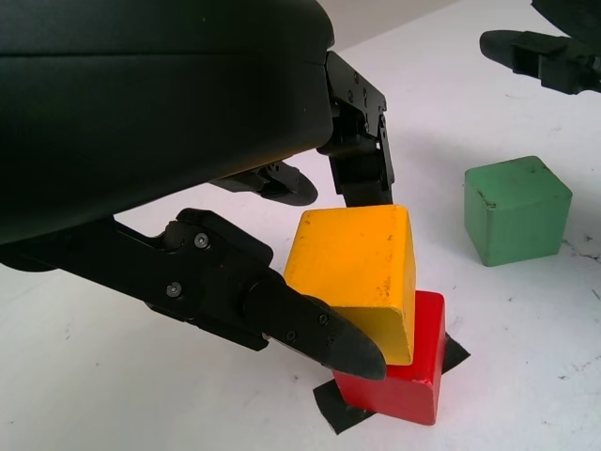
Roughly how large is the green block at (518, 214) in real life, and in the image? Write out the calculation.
True size ≈ 6.3 cm
Edges: (509, 161), (527, 259)
Size in pixels = √((527 − 509)² + (259 − 161)²) = 100 px
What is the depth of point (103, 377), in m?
0.24
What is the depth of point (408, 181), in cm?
30.1
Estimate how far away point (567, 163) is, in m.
0.28
